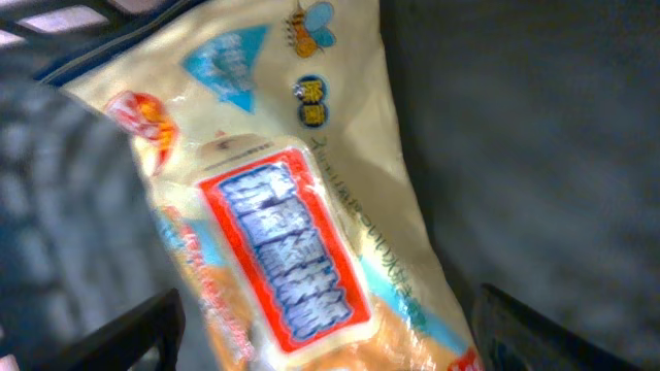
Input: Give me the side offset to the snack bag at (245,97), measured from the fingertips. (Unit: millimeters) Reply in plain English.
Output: The horizontal offset in the image from the tool tip to the snack bag at (245,97) is 28 mm left.
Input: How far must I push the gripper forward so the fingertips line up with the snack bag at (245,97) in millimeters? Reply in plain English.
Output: To be level with the snack bag at (245,97), the gripper must still advance 43 mm.
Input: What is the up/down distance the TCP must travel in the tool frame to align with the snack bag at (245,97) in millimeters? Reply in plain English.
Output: In the wrist view, the vertical jog that puts the tool tip in line with the snack bag at (245,97) is 50 mm up.
